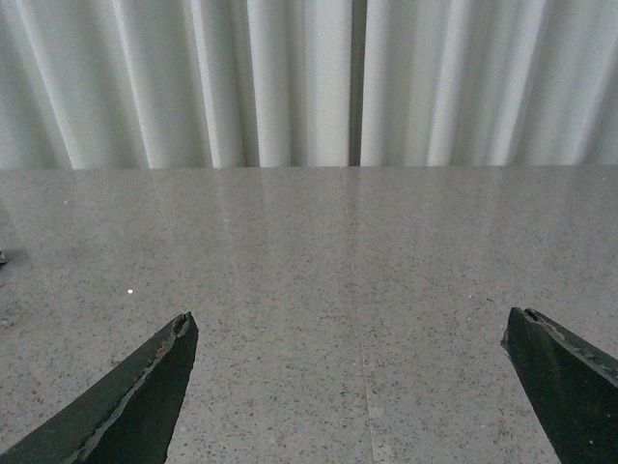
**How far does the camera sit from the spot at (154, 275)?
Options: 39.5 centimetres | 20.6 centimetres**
39.5 centimetres

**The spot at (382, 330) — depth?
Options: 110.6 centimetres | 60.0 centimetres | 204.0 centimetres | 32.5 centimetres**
32.5 centimetres

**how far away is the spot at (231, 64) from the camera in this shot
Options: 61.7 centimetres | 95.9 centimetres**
61.7 centimetres

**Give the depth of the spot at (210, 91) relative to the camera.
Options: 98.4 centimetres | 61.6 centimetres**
61.6 centimetres

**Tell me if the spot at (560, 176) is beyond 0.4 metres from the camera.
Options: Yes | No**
Yes

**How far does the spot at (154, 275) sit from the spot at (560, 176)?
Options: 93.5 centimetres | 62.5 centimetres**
62.5 centimetres

